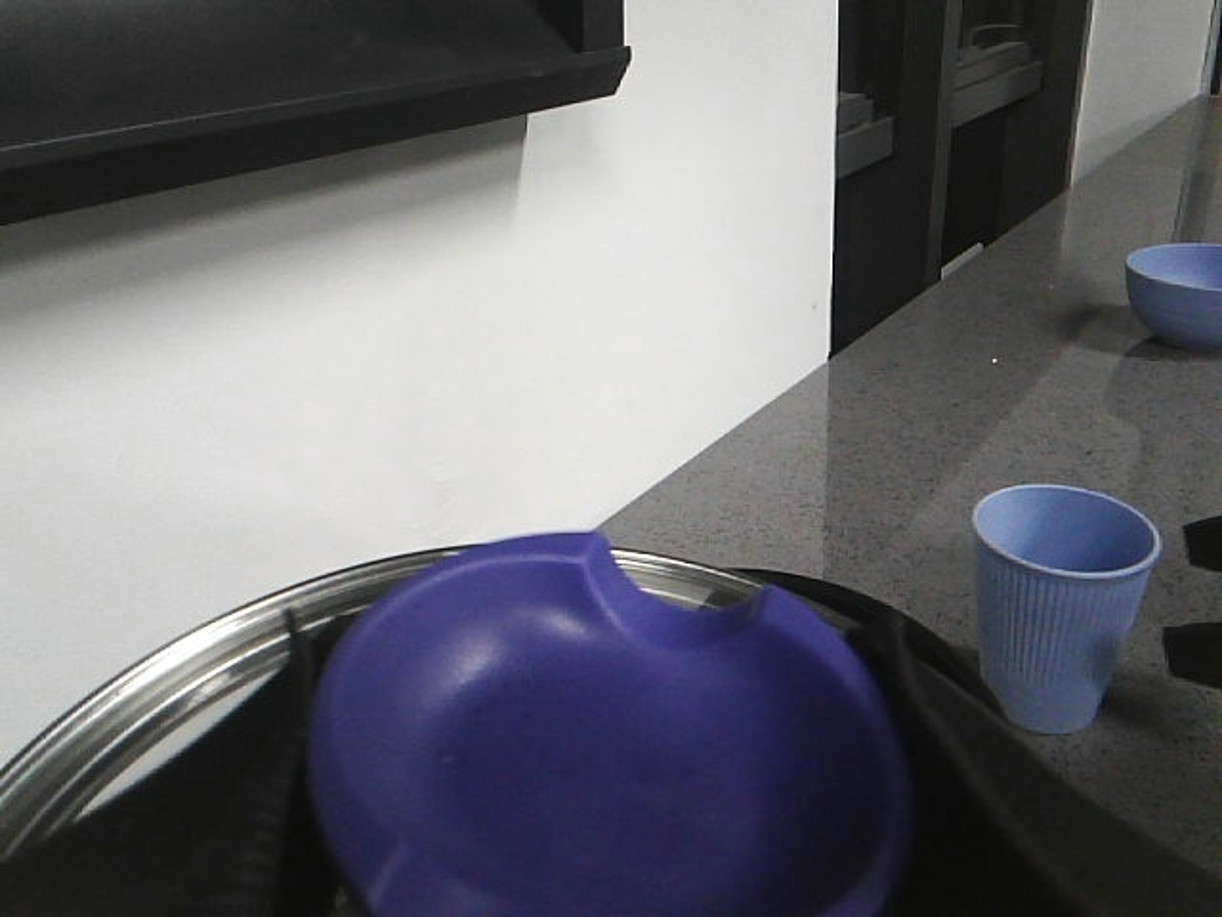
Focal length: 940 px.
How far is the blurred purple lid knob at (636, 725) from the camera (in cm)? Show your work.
Real size ≈ 5.0 cm
Edges: (312, 725), (892, 725)
Size in the image = 892 − 312 = 580 px
Distance from the camera = focal length × real size / size in the image = 940 × 5.0 / 580 = 8.1 cm
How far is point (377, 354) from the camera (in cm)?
49.0
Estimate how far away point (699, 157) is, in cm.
67.1
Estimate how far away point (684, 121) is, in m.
0.65
